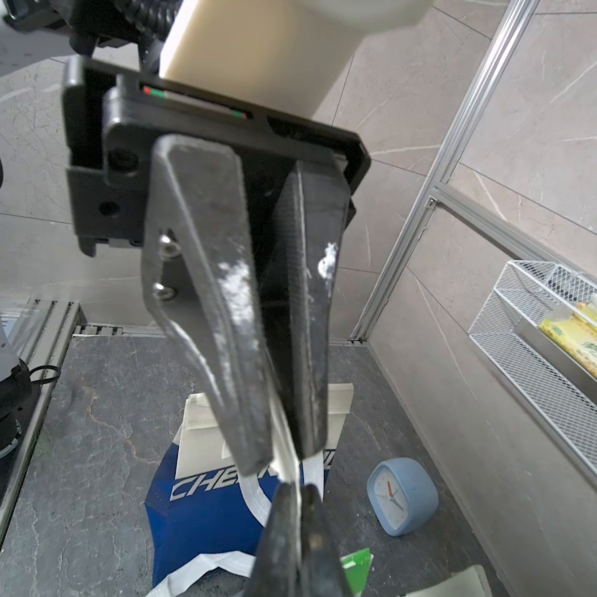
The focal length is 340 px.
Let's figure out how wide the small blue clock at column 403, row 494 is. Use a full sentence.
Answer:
The real-world width of the small blue clock at column 403, row 494 is close to 4.2 in.
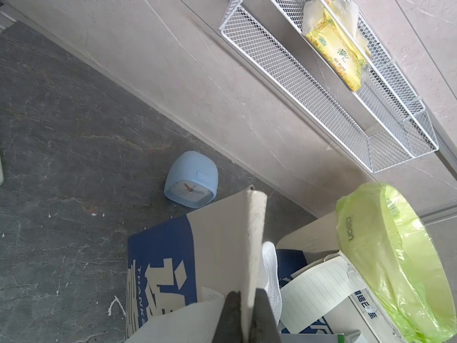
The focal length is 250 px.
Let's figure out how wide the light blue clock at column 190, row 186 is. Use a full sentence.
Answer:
The real-world width of the light blue clock at column 190, row 186 is close to 3.8 in.
